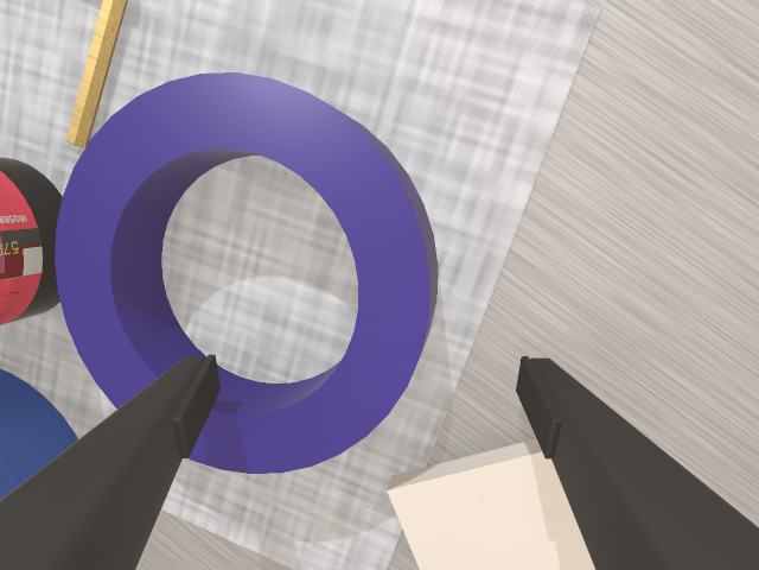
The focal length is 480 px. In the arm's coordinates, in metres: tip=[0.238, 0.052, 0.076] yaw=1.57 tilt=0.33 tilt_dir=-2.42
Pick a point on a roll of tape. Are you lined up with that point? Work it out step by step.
Roll of tape: at (131, 290)
Spot straight below the gripper: (380, 354)
Offset right in the picture: about -0.077 m
Offset up in the picture: about 0.020 m
Picture right, in the arm's axes = (cos(yaw), sin(yaw)) = (cos(1.57), sin(1.57)) = (0.001, 1.000)
Picture up, in the arm's axes = (-sin(yaw), cos(yaw)) = (-1.000, 0.001)
Move = offset right * picture right + offset up * picture up = -0.077 * (0.001, 1.000) + 0.020 * (-1.000, 0.001) = (-0.020, -0.077) m
Target = tip + move = (0.238, 0.052) + (-0.020, -0.077) = (0.218, -0.025) m
Distance to move = sqrt((-0.020)^2 + (-0.077)^2) = 0.080 m
Lined up (within 0.02 m)? 0.080 >= 0.02, so no
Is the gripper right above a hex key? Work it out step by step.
Hex key: at (96, 71)
Spot straight below the gripper: (380, 354)
Offset right in the picture: about -0.092 m
Offset up in the picture: about 0.088 m
Picture right, in the arm's axes = (cos(yaw), sin(yaw)) = (cos(1.57), sin(1.57)) = (0.001, 1.000)
Picture up, in the arm's axes = (-sin(yaw), cos(yaw)) = (-1.000, 0.001)
Move = offset right * picture right + offset up * picture up = -0.092 * (0.001, 1.000) + 0.088 * (-1.000, 0.001) = (-0.088, -0.092) m
Target = tip + move = (0.238, 0.052) + (-0.088, -0.092) = (0.150, -0.040) m
Distance to move = sqrt((-0.088)^2 + (-0.092)^2) = 0.127 m
Lined up (within 0.02 m)? 0.127 >= 0.02, so no
